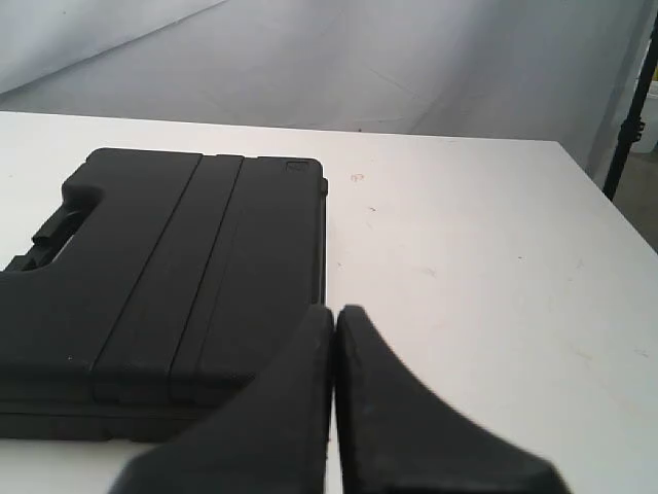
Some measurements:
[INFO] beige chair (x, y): not in view
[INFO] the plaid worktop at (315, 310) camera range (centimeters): plaid worktop not found
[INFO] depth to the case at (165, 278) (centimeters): 32.2
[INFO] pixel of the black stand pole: (633, 113)
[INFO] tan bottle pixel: not in view
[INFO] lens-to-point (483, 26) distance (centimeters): 88.5
